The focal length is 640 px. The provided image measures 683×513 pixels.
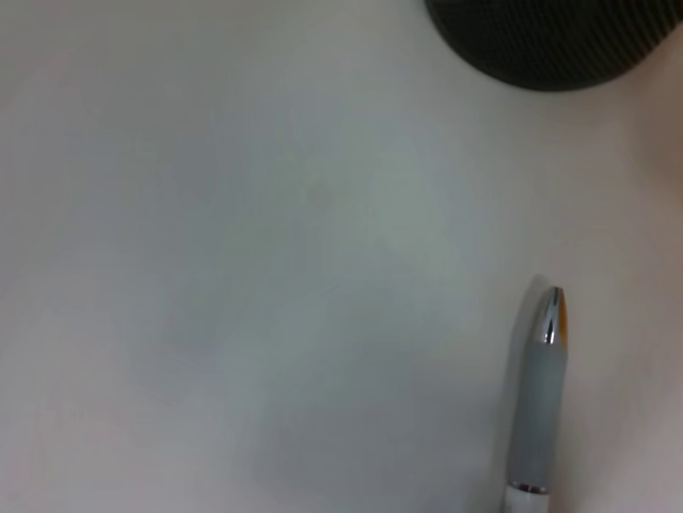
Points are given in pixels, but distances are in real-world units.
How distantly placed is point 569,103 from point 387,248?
0.224ft

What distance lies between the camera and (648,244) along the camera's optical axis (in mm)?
187

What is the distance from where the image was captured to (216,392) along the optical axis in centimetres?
18.8

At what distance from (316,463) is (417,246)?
0.226ft

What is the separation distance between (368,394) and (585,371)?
0.062m

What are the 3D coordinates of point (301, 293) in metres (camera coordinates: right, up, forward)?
(-0.014, -0.010, 0.190)

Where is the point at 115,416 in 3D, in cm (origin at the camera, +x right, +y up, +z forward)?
(-6.8, -4.6, 18.9)

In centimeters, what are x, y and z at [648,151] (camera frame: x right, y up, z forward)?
(8.7, 3.1, 18.9)

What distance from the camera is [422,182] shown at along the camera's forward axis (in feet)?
0.628

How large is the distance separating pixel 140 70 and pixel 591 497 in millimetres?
181

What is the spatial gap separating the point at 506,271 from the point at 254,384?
8.0 centimetres

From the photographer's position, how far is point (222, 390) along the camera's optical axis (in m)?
0.188

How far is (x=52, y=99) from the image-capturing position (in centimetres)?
19.9

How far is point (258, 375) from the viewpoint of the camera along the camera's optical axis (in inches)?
7.41

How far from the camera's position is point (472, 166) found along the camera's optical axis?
19.1 centimetres

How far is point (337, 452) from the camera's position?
0.185 metres

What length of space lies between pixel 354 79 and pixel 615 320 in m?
0.103

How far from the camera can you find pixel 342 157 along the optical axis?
193mm
